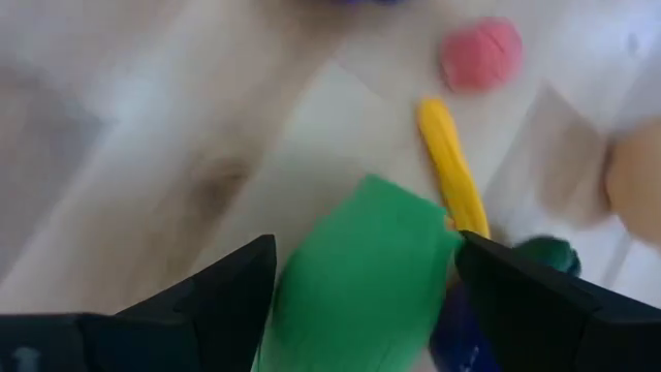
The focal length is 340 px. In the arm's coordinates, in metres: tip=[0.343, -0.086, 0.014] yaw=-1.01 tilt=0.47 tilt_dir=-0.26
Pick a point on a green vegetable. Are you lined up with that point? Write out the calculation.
Green vegetable: pixel (356, 279)
Spot straight below the gripper: (364, 247)
Gap right in the image ≈ -0.010 m
Gap up in the image ≈ -0.005 m
Image right, in the arm's axes = (cos(yaw), sin(yaw)) = (cos(-1.01), sin(-1.01)) = (0.532, -0.847)
Image up, in the arm's axes = (-sin(yaw), cos(yaw)) = (0.847, 0.532)
Move = gap right * image right + gap up * image up = -0.010 * (0.532, -0.847) + (-0.005) * (0.847, 0.532) = (-0.010, 0.006) m
New position = tip + move = (0.343, -0.086) + (-0.010, 0.006) = (0.333, -0.080) m
Distance to move = sqrt((-0.010)^2 + 0.006^2) = 0.012 m
Lined up (within 0.02 m)? 0.012 < 0.02, so yes
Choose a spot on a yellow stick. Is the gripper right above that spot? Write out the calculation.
Yellow stick: pixel (451, 165)
Spot straight below the gripper: (364, 247)
Gap right in the image ≈ 0.042 m
Gap up in the image ≈ 0.028 m
Image right, in the arm's axes = (cos(yaw), sin(yaw)) = (cos(-1.01), sin(-1.01)) = (0.532, -0.847)
Image up, in the arm's axes = (-sin(yaw), cos(yaw)) = (0.847, 0.532)
Move = gap right * image right + gap up * image up = 0.042 * (0.532, -0.847) + 0.028 * (0.847, 0.532) = (0.046, -0.021) m
New position = tip + move = (0.343, -0.086) + (0.046, -0.021) = (0.389, -0.107) m
Distance to move = sqrt(0.046^2 + (-0.021)^2) = 0.051 m
Lined up (within 0.02 m)? 0.051 >= 0.02, so no
